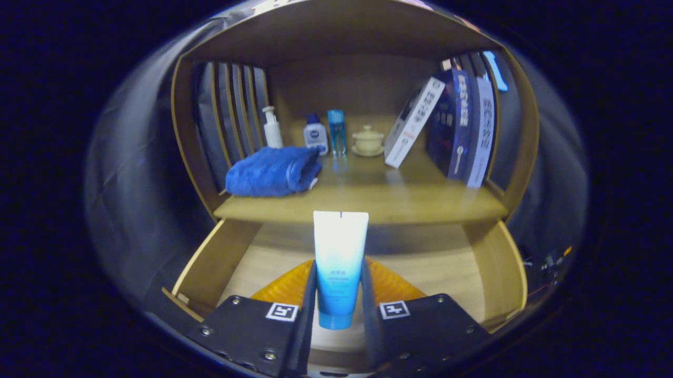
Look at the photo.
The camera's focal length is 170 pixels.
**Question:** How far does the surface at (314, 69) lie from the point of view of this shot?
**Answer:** Maybe 35.2 cm.

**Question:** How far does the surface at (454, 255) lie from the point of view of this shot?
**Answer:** Maybe 25.2 cm.

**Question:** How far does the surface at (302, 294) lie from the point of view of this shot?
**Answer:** Maybe 8.2 cm.

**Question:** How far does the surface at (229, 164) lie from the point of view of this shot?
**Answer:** Maybe 29.9 cm.

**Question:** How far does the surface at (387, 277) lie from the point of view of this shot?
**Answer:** Maybe 10.3 cm.

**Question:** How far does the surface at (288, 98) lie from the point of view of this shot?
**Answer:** Maybe 41.0 cm.

